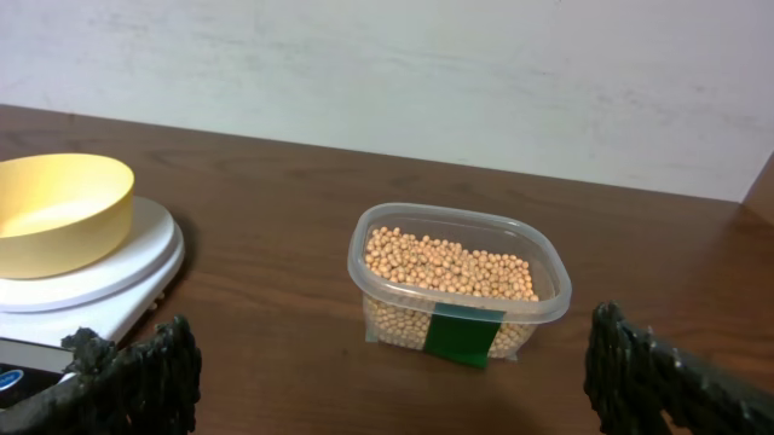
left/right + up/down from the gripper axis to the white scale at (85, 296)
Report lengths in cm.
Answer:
left: 20.4, then down: 8.9
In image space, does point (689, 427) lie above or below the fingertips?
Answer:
below
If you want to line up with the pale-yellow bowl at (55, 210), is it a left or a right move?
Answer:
left
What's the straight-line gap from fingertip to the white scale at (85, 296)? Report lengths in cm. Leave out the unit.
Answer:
26.5
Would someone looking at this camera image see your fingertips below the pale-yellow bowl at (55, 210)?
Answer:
yes
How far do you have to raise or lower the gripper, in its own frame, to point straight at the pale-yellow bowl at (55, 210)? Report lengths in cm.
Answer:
down: 5.8
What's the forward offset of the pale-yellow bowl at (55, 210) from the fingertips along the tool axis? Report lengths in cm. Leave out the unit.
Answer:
21.8
